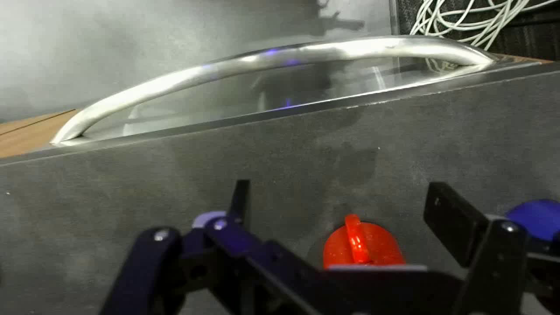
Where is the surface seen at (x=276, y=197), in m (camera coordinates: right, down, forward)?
(-0.005, 0.042, 0.342)

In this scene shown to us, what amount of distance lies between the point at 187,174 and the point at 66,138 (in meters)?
0.193

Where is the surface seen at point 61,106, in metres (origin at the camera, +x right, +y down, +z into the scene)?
(-0.884, -0.210, 1.293)

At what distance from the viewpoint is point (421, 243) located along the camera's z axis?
0.347 meters

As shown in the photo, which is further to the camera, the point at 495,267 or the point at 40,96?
the point at 40,96

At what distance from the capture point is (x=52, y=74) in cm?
124.7

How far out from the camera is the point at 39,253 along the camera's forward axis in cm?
39.8

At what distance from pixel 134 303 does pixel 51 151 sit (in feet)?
1.197

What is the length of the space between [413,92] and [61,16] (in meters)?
1.330

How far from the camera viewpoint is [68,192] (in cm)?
36.2

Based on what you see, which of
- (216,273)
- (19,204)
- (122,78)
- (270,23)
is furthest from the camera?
(122,78)

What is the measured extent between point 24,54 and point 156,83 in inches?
47.70

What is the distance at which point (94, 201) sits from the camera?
1.190ft

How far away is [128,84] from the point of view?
48.46 inches

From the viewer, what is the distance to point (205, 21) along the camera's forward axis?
1.122m

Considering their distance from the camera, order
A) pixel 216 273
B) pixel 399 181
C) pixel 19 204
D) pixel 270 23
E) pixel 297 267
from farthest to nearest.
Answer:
1. pixel 270 23
2. pixel 19 204
3. pixel 399 181
4. pixel 216 273
5. pixel 297 267

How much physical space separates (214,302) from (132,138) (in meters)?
0.223

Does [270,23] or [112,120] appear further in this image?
[270,23]

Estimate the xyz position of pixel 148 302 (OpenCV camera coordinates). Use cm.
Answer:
(-3.2, 3.5, 7.9)

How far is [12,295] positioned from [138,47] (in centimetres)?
96.3

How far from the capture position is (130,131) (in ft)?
1.216

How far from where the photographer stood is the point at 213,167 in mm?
336

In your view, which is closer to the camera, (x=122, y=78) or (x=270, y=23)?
(x=270, y=23)
